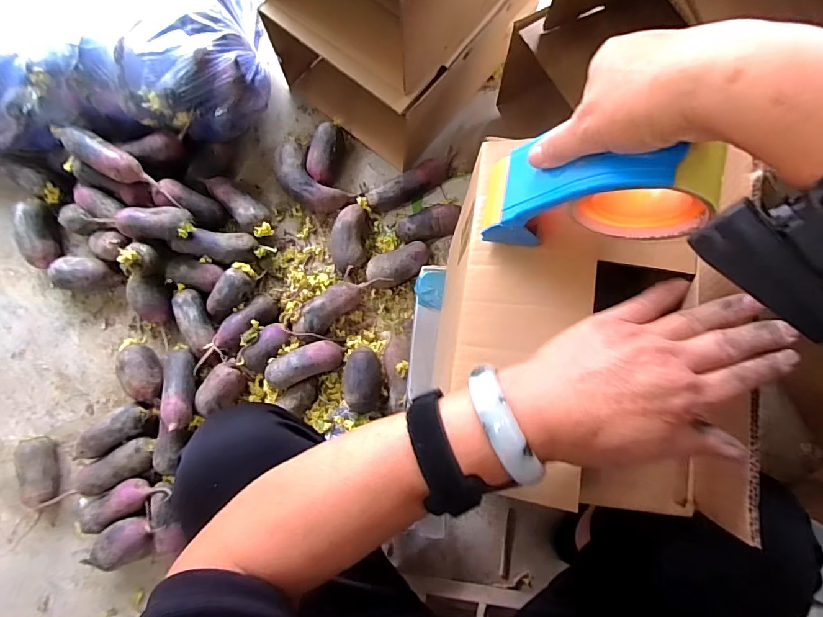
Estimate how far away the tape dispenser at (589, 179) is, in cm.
29.5
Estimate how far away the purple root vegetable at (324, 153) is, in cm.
83.2
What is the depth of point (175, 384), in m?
0.696
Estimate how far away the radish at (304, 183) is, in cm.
81.8
